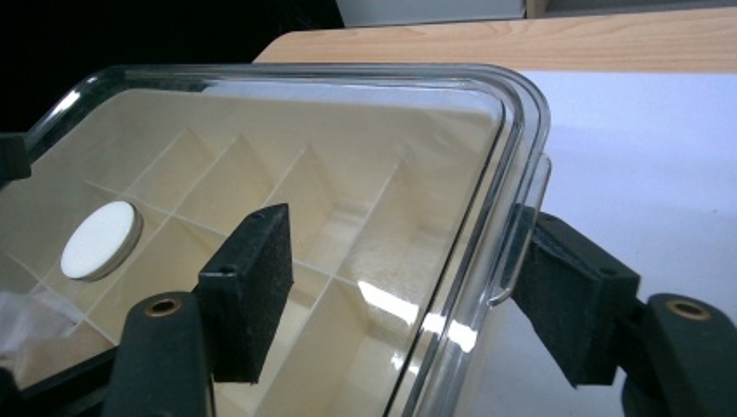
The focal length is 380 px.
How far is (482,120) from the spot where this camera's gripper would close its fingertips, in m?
0.06

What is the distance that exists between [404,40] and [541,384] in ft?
1.07

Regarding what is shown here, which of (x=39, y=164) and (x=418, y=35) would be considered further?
(x=418, y=35)

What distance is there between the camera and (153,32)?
3.137 ft

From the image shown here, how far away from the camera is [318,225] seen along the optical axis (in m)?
0.22

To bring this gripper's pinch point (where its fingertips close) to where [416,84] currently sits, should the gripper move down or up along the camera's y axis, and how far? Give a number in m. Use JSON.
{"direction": "up", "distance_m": 0.056}

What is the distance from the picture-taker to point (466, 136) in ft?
0.47

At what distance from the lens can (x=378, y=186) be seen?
199mm

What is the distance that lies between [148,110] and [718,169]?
33.5 centimetres

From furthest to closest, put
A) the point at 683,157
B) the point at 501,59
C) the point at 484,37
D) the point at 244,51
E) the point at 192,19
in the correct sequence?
the point at 244,51, the point at 192,19, the point at 484,37, the point at 501,59, the point at 683,157

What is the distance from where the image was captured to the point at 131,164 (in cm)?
28.0

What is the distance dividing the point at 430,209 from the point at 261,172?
0.393ft

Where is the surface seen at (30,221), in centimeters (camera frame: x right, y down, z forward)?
(-21.7, 0.8, 24.1)

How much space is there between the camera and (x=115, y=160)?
27.6cm

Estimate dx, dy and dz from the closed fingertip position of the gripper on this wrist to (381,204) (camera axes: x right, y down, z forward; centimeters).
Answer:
(-0.3, -0.8, 4.9)

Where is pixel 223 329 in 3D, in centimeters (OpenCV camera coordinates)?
(-2.7, 2.3, 7.1)

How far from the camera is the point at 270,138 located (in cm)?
21.8

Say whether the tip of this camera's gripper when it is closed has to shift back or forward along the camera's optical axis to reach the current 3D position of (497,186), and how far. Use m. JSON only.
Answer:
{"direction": "back", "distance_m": 0.023}

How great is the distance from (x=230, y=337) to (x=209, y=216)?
0.17 meters

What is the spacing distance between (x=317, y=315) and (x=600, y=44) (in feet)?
0.92

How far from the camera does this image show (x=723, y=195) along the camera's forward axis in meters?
0.16

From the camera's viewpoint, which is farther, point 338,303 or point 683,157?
point 683,157

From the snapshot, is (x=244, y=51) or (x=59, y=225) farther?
(x=244, y=51)

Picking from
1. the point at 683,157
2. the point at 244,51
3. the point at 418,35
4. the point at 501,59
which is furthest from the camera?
the point at 244,51

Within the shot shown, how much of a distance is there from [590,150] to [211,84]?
0.21 m

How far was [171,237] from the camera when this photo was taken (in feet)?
0.67

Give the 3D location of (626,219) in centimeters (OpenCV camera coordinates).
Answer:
(11.8, 0.5, 17.0)
